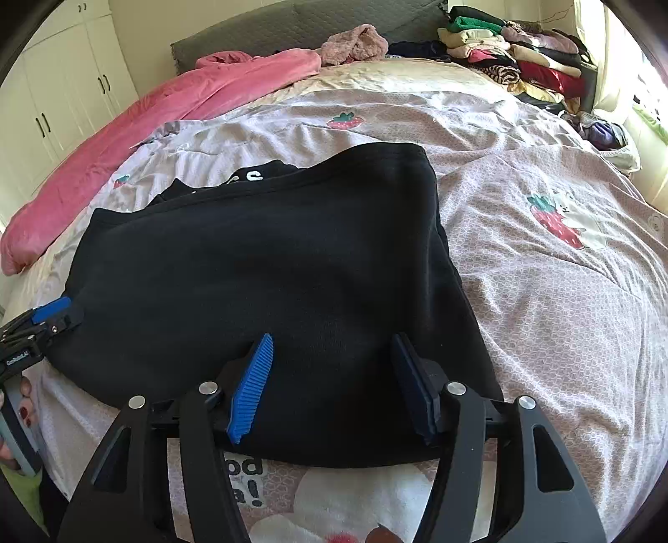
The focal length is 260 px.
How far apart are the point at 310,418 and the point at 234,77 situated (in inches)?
38.81

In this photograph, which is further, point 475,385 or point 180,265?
point 180,265

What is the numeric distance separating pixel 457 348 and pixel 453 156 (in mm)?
214

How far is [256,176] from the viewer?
0.237 meters

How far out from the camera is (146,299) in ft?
0.475

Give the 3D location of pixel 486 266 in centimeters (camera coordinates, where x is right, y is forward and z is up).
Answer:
(10.1, 14.7, 0.5)

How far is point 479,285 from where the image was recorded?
137 millimetres

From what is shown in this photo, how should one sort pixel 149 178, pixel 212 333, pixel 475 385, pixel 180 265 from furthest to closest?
1. pixel 149 178
2. pixel 180 265
3. pixel 212 333
4. pixel 475 385

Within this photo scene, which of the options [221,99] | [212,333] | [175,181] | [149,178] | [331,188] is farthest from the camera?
[221,99]

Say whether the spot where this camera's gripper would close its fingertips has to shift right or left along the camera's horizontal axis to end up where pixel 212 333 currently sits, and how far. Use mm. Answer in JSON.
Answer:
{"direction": "left", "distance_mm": 64}

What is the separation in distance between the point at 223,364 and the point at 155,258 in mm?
120

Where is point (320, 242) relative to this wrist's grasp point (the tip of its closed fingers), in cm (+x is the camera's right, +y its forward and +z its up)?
(-0.8, 1.8, 5.5)

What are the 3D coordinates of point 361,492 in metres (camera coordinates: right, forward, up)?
(0.013, 0.082, -0.096)

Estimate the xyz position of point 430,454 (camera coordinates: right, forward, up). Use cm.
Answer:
(4.1, 8.2, -7.5)

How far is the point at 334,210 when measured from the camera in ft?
0.551

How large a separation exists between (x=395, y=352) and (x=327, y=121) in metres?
0.351

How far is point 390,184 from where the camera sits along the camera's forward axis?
0.560ft

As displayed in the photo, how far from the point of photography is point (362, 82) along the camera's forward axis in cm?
59.8

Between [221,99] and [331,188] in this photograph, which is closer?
[331,188]

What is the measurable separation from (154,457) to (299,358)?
3.01 inches

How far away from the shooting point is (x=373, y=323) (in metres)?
0.116

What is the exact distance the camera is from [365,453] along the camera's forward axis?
0.283 feet

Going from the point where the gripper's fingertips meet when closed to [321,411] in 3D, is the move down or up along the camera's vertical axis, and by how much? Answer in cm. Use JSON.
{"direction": "down", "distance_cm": 2.1}

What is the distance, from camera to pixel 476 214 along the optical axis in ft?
0.579

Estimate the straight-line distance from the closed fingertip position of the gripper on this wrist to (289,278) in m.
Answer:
0.042

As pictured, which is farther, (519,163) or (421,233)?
(519,163)

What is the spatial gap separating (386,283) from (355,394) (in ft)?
0.180
